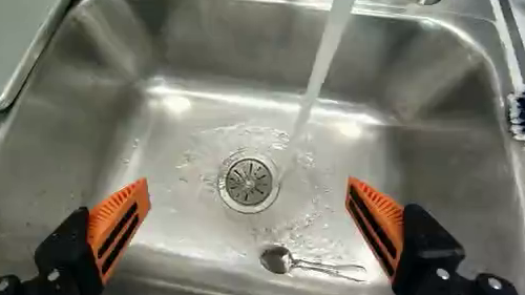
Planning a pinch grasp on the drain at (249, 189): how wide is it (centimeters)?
about 10.4 centimeters
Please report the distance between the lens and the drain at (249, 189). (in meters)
about 0.445 meters
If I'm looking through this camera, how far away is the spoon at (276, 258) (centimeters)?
about 40.3 centimeters
